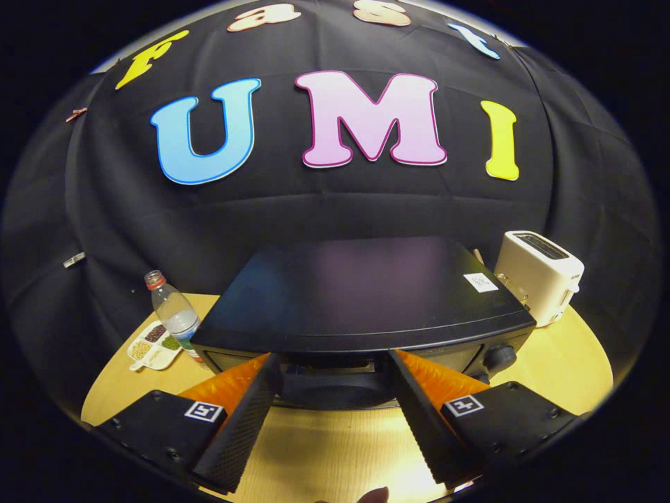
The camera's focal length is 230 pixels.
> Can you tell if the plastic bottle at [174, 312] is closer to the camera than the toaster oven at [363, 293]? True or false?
false
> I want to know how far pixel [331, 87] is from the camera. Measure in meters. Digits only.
0.369
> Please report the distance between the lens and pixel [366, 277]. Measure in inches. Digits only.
9.4
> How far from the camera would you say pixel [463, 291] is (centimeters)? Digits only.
20.0
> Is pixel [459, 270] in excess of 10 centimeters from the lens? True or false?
true
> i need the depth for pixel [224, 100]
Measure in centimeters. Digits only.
35.9
